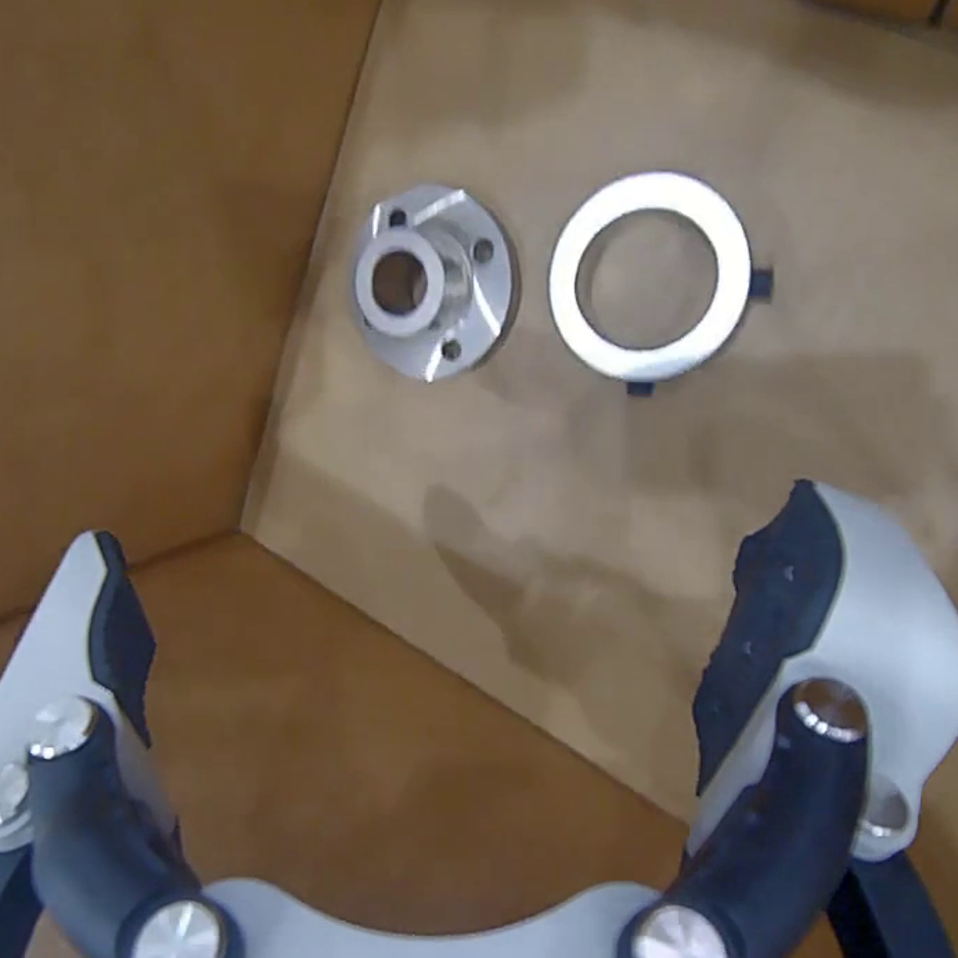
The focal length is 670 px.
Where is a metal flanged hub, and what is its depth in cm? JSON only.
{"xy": [432, 280], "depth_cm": 18.3}
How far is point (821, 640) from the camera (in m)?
0.079
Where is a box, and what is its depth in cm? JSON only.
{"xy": [2, 132], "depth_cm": 12.9}
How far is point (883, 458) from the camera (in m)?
0.161
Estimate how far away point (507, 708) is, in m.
0.232
